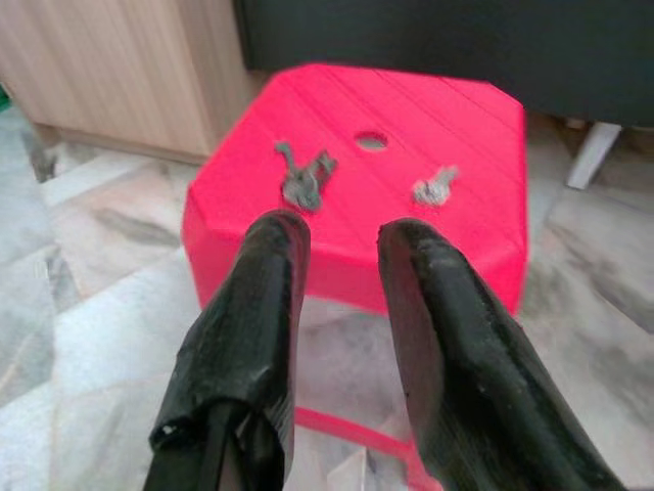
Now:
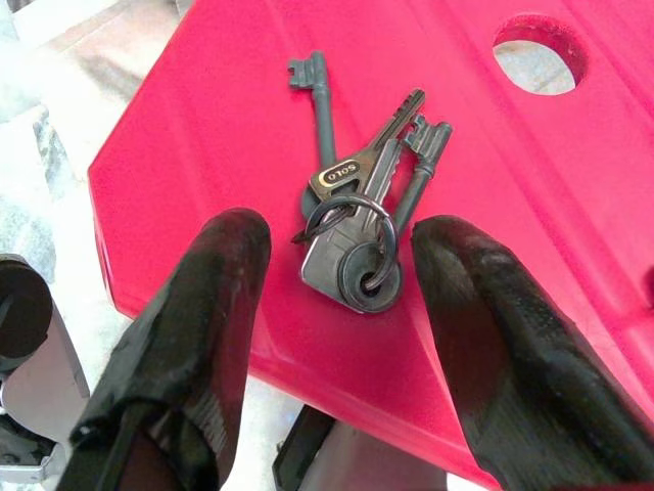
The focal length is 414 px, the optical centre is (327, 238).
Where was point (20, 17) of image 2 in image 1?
[45, 186]
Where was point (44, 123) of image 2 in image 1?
[55, 256]
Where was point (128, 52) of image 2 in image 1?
[131, 204]
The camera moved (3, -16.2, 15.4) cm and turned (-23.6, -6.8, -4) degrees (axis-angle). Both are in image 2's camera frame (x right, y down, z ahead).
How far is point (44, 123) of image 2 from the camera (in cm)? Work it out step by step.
Same point in image 1: (55, 256)
Lens distortion: small
Corrected for the turn = (55, 256) rotated by (23.6, 6.8, 4) degrees = (109, 65)
Shift in x = 109 - 44 = 65 px
Pixels from centre = 109 - 327 = -218 px
Depth = (focal length × move right - pixels from centre × move ahead) / shift = (414 × 3 - (-218) × 15.4) / 65 = (1242 - (-3357.2)) / 65 = 4599.2 / 65 = 70.8 cm
